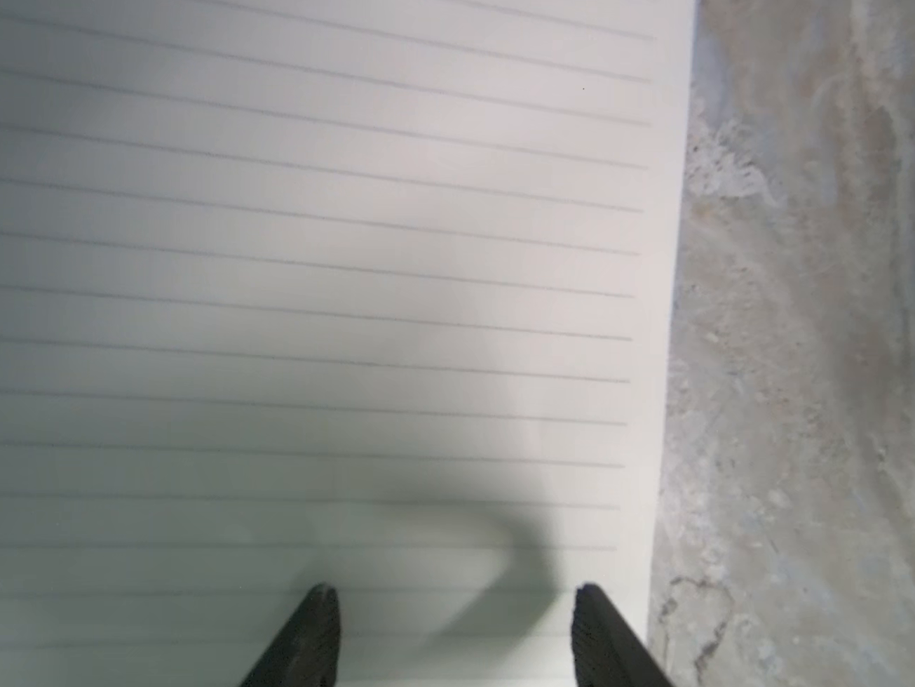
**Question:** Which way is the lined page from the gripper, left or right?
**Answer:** left

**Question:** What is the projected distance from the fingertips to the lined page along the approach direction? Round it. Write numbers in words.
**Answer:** three centimetres

